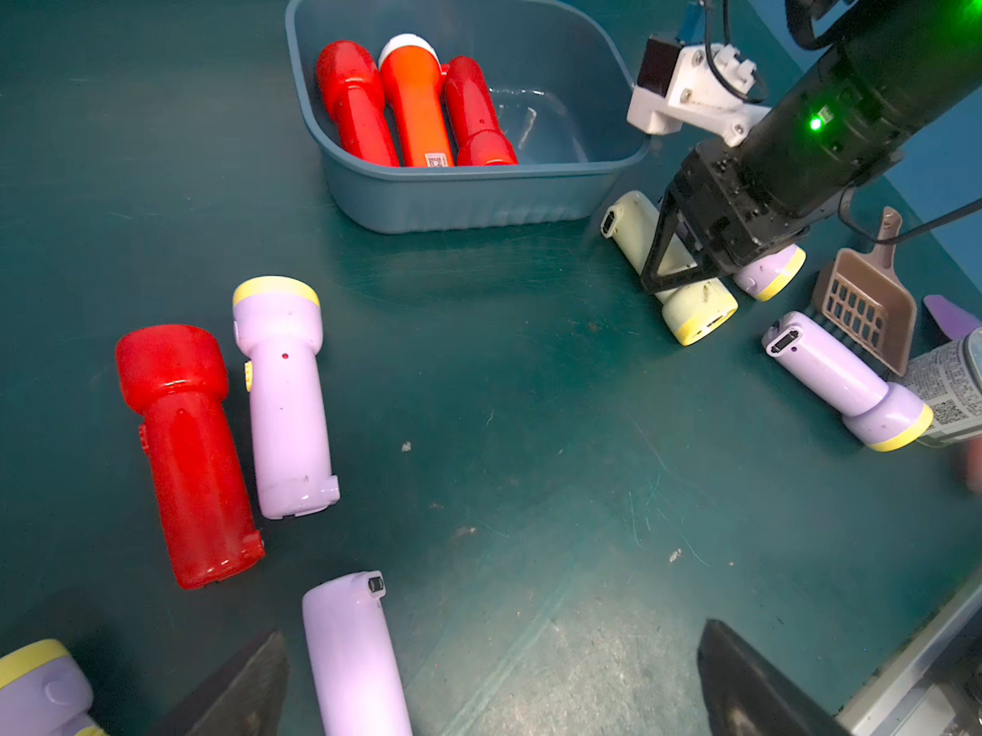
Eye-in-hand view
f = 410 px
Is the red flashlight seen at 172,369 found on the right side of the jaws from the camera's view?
Nope
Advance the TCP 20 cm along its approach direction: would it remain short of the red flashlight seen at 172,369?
Nope
